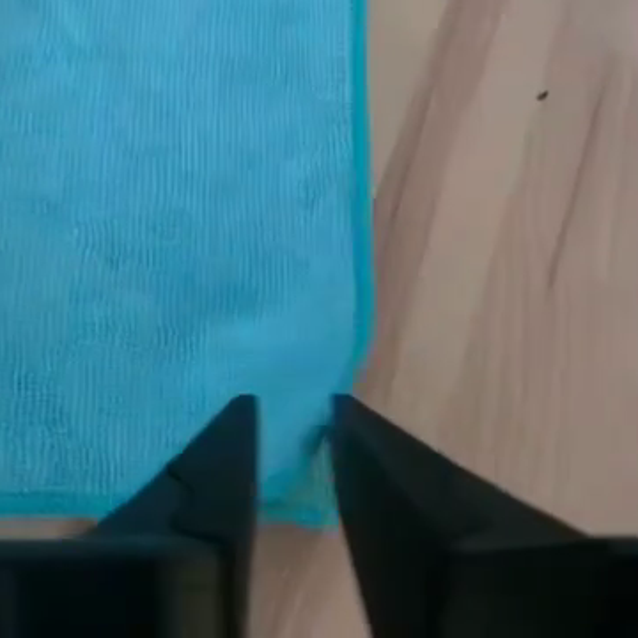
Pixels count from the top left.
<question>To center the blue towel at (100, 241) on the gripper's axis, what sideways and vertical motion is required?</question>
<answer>5.1cm to the left / 2.2cm up</answer>
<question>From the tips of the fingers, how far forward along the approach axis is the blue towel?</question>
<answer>about 6.2cm</answer>
